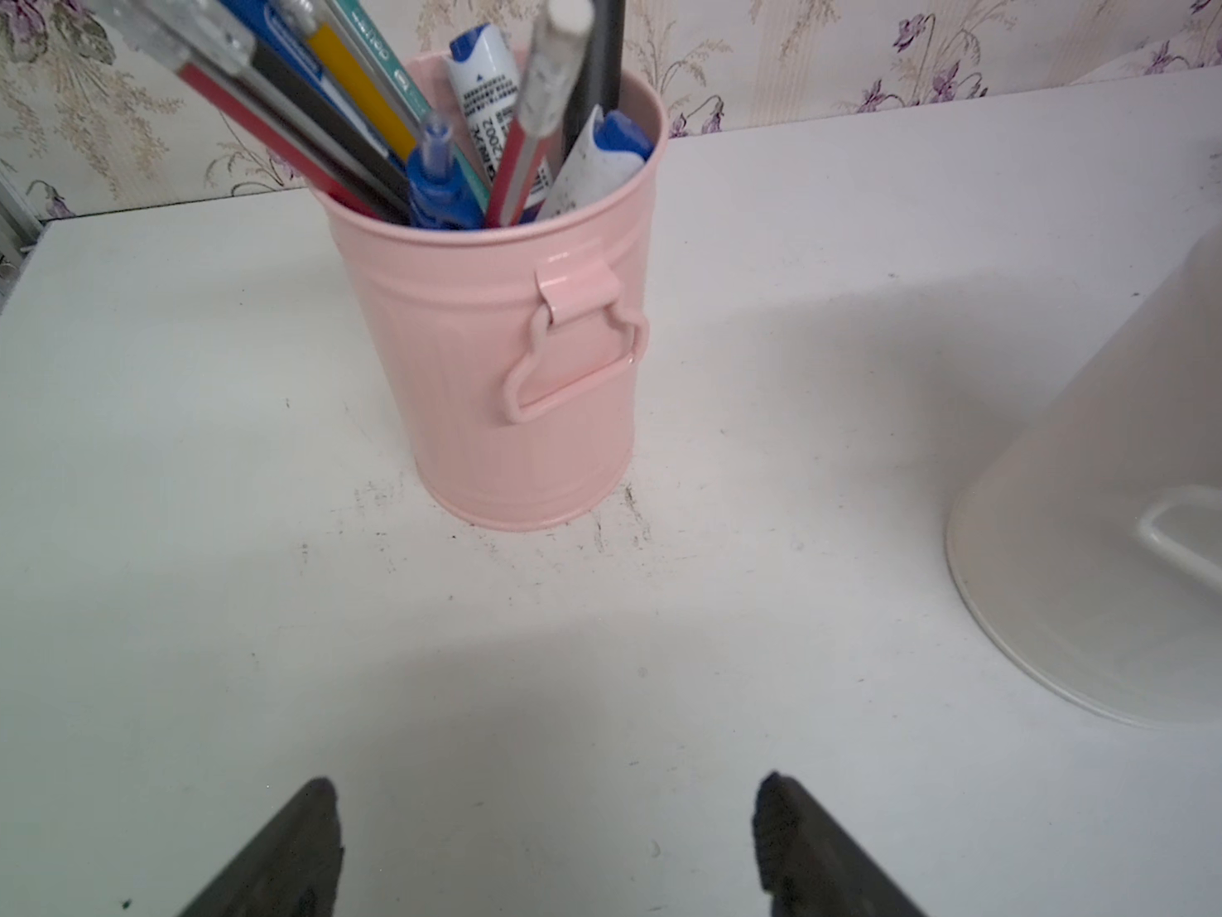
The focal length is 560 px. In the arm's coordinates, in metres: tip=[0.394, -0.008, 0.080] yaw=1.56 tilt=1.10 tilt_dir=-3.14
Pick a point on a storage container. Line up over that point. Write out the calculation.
Storage container: pixel (1185, 482)
Where the gripper would land: (571, 852)
Offset right in the image: about 0.131 m
Offset up in the image: about 0.053 m
Image right, in the arm's axes = (cos(yaw), sin(yaw)) = (cos(1.56), sin(1.56)) = (0.011, 1.000)
Image up, in the arm's axes = (-sin(yaw), cos(yaw)) = (-1.000, 0.011)
Move = offset right * image right + offset up * image up = 0.131 * (0.011, 1.000) + 0.053 * (-1.000, 0.011) = (-0.052, 0.132) m
Target = tip + move = (0.394, -0.008) + (-0.052, 0.132) = (0.342, 0.124) m
Distance to move = sqrt((-0.052)^2 + 0.132^2) = 0.142 m
Lined up before the move (within 0.02 m)? 0.142 >= 0.02, so no
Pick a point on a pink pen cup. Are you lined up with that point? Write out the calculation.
Pink pen cup: pixel (507, 361)
Where the gripper would land: (571, 852)
Offset right in the image: about -0.012 m
Offset up in the image: about 0.092 m
Image right, in the arm's axes = (cos(yaw), sin(yaw)) = (cos(1.56), sin(1.56)) = (0.011, 1.000)
Image up, in the arm's axes = (-sin(yaw), cos(yaw)) = (-1.000, 0.011)
Move = offset right * image right + offset up * image up = -0.012 * (0.011, 1.000) + 0.092 * (-1.000, 0.011) = (-0.092, -0.011) m
Target = tip + move = (0.394, -0.008) + (-0.092, -0.011) = (0.302, -0.019) m
Distance to move = sqrt((-0.092)^2 + (-0.011)^2) = 0.093 m
Lined up (within 0.02 m)? 0.093 >= 0.02, so no
